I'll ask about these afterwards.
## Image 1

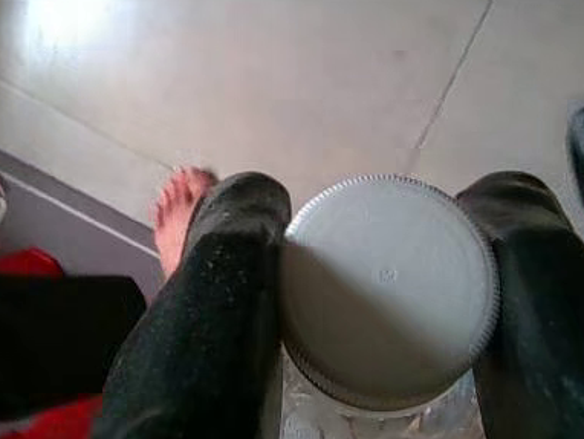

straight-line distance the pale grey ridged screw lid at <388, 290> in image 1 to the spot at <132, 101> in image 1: 753 millimeters.
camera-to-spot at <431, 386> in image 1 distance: 71 millimeters.
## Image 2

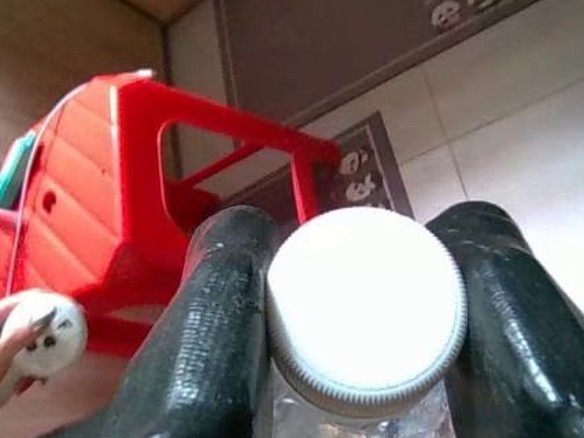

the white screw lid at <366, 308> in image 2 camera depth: 73 millimeters.
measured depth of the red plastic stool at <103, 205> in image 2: 649 millimeters.
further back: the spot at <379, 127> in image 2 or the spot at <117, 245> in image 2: The spot at <379, 127> in image 2.
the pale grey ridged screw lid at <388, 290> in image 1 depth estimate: 73 millimeters.
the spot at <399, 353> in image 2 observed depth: 70 millimeters.
